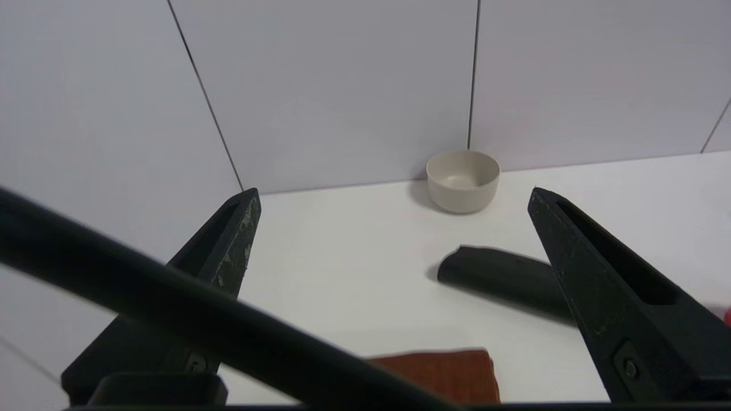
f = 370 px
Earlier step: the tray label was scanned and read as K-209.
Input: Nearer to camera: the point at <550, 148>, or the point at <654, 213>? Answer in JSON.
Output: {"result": "point at <654, 213>"}
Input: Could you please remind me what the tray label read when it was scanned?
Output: K-209
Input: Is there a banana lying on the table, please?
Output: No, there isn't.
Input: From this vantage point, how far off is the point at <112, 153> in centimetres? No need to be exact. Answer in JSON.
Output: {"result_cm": 40}
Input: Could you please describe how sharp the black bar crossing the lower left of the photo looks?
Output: The black bar looks blurry and out of focus.
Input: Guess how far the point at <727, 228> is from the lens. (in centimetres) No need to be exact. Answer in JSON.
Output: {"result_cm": 48}
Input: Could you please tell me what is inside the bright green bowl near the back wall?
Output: The bowl is white, not green.
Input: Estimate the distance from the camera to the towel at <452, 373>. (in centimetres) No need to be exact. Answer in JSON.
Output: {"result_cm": 34}
